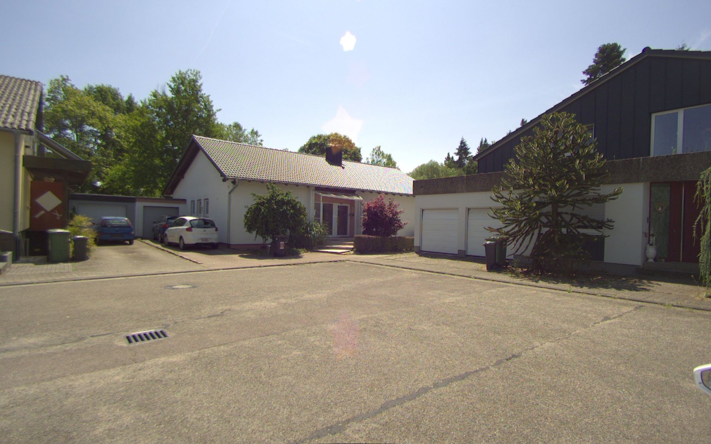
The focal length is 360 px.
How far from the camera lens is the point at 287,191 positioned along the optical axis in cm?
2095

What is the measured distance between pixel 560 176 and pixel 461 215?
4.92 m

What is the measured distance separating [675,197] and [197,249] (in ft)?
63.5

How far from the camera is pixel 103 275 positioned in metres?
10.1

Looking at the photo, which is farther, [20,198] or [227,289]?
[20,198]

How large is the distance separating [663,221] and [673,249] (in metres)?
0.87

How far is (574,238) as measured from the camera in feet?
37.6

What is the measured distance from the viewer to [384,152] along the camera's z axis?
204 feet

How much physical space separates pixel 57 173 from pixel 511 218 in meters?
18.6

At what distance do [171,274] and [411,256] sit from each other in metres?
9.82

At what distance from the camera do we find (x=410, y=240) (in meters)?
22.2

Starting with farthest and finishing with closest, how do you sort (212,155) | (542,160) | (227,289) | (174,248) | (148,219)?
(148,219), (212,155), (174,248), (542,160), (227,289)

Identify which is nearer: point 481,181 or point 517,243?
point 517,243

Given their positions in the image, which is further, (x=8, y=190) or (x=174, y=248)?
(x=174, y=248)

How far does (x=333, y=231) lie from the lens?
23.3 m

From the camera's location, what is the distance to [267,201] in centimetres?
1660

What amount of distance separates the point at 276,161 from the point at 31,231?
12.5 meters

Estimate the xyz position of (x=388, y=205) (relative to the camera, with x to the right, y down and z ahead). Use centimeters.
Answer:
(183, -110, 2197)

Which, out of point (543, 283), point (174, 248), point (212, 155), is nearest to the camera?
point (543, 283)

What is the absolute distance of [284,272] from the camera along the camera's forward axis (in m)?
11.6

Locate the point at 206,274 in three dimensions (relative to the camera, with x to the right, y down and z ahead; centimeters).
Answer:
(-452, 143, 1087)

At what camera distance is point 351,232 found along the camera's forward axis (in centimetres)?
2366

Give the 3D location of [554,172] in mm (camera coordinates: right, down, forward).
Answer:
(7039, -1783, 13039)
